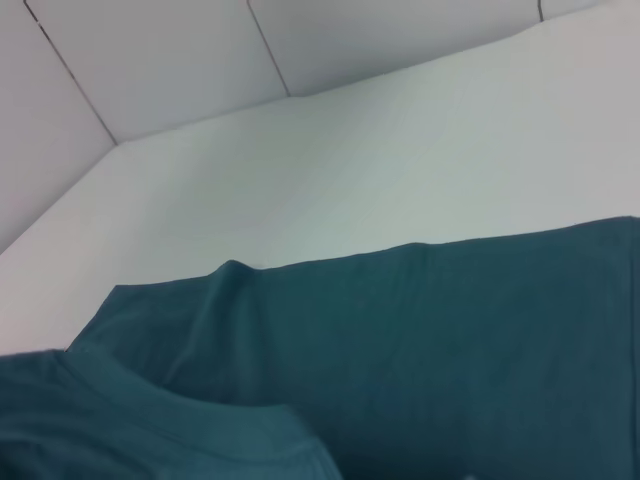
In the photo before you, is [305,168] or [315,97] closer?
[305,168]

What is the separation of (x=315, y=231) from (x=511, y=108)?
0.846ft

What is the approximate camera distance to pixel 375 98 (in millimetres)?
851

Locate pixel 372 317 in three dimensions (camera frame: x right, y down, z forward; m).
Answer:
(0.036, 0.058, 0.467)

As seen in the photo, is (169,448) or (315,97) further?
(315,97)

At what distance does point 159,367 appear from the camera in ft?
1.713

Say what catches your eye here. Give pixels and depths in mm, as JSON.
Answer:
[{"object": "counter stand pale wall panels", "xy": [171, 61], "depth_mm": 1007}]

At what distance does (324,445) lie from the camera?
0.384 m

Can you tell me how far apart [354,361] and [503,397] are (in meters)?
0.112

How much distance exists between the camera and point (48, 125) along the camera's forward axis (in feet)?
3.399

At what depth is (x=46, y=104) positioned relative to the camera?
40.57 inches

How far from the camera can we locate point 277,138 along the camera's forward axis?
877 millimetres

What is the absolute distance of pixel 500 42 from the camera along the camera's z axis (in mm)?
840

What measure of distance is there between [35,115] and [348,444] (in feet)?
2.869

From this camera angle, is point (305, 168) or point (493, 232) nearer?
point (493, 232)

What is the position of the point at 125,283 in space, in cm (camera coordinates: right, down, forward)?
(-22.8, 4.6, 69.6)

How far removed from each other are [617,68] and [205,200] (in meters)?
0.506

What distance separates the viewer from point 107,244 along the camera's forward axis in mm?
807
